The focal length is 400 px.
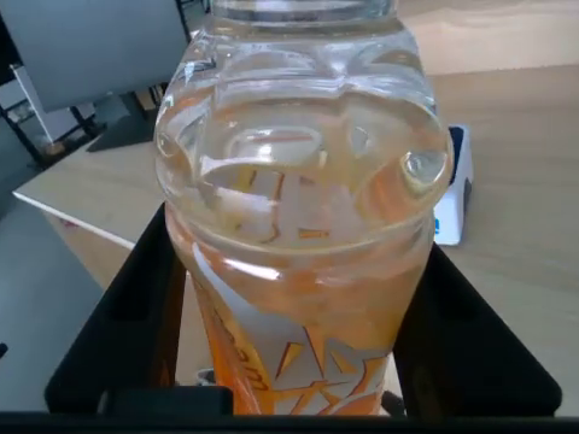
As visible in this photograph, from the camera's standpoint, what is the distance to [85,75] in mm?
949

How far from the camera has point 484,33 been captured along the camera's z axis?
0.613m

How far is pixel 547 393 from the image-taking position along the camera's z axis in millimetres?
70

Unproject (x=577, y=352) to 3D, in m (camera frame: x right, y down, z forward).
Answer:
(0.193, 0.092, 0.288)

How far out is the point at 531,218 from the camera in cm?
38.7

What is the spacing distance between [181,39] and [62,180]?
0.433 m

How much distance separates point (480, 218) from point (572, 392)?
17.5 cm

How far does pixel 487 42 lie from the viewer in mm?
619

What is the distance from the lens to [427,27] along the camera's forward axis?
2.144ft

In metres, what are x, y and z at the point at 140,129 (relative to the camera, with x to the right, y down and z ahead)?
(-0.371, -0.219, 0.958)

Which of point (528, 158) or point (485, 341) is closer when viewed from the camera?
point (485, 341)

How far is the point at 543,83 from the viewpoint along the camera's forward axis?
560mm

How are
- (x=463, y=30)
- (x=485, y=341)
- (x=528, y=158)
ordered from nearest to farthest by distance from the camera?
(x=485, y=341) → (x=528, y=158) → (x=463, y=30)

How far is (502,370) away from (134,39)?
0.966 metres

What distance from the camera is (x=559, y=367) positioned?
285 millimetres

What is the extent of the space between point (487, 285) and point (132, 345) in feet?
1.109

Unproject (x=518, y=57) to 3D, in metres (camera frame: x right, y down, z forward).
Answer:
(0.331, -0.233, 0.609)

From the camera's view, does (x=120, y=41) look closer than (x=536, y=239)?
No

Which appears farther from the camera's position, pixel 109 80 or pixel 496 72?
pixel 109 80

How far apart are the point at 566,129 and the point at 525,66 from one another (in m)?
0.187

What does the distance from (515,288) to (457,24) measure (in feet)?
1.507

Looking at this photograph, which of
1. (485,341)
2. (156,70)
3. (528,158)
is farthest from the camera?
(156,70)

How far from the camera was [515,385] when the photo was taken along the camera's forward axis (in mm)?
71
